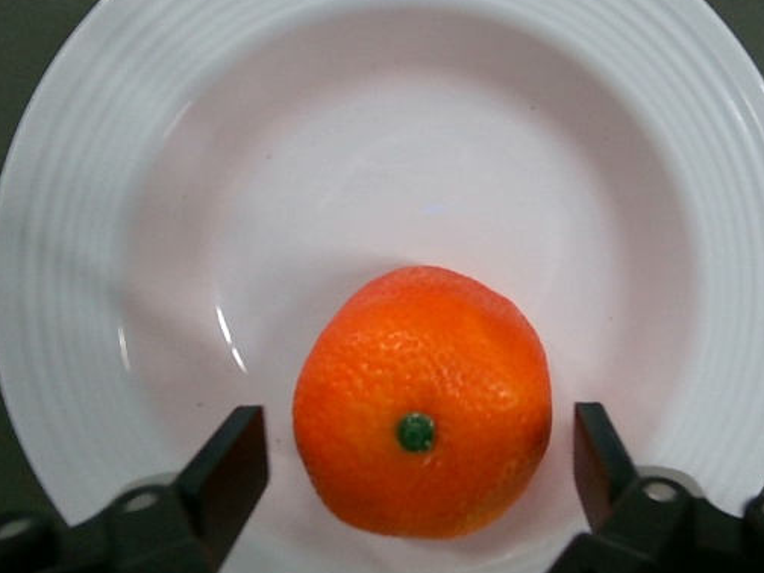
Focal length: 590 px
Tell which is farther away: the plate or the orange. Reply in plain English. Between the orange and the plate, the one that lies farther from the camera is the plate.
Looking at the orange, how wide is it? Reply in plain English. The real width of the orange is roughly 6.2 centimeters.
